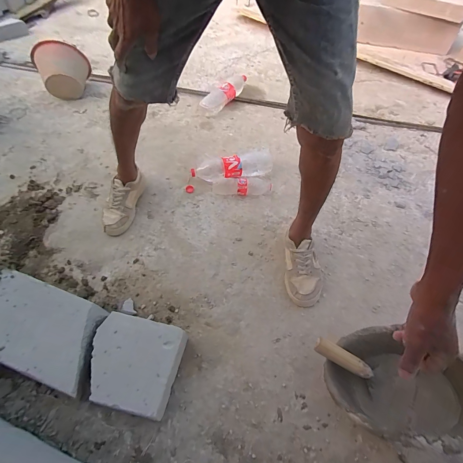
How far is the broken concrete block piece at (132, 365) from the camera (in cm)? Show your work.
Edges: (143, 318), (117, 410)
Physical span ≈ 23.7 cm
Apparent span = √((143 - 117)² + (410 - 318)²) = 96 px
Focal length ≈ 280 px
Distance from the camera = focal length · physical span / apparent span = 280 · 23.7 / 96 = 69.1 cm
